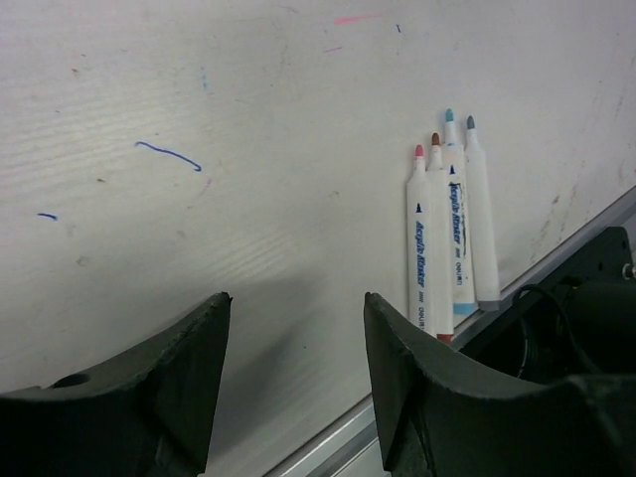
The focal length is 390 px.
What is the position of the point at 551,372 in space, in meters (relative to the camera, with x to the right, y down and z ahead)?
(0.142, 0.082, 0.240)

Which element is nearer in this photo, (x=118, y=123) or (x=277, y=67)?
(x=118, y=123)

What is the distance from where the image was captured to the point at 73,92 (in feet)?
0.420

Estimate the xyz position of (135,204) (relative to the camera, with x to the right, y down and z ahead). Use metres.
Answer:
(-0.067, -0.013, 0.138)

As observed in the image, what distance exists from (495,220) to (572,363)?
3.88 inches

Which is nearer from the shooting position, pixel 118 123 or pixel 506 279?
pixel 118 123

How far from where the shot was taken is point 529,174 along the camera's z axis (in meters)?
0.258

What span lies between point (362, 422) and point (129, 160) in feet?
0.502

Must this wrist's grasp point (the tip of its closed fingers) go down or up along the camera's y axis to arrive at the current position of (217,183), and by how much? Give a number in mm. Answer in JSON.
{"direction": "up", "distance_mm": 47}

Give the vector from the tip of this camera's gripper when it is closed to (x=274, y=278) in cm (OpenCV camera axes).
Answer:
(-1.3, -0.9, 1.6)

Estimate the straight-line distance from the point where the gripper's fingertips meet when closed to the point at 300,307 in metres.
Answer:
0.023

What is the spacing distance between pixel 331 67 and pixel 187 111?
7.2 centimetres

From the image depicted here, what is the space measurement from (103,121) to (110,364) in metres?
0.088

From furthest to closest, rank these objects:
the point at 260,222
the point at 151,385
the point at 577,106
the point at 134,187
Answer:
the point at 577,106
the point at 260,222
the point at 134,187
the point at 151,385

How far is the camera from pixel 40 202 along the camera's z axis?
0.123 m

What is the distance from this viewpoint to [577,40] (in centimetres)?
29.1

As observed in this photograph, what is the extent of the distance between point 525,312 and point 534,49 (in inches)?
7.00

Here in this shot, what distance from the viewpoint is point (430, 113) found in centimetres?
21.1

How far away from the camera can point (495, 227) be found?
0.239 meters

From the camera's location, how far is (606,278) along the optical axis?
0.285m

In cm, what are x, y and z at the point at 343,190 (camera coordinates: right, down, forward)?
(0.9, -2.4, 18.2)

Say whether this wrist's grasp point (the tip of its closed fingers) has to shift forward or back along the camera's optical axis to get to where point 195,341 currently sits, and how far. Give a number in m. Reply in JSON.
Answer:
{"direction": "back", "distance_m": 0.046}

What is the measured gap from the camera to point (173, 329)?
107 millimetres

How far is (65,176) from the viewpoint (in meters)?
0.127

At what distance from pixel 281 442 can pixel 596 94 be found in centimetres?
34.1

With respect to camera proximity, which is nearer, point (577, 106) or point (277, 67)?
point (277, 67)

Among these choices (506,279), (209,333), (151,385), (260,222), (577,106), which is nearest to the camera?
(151,385)
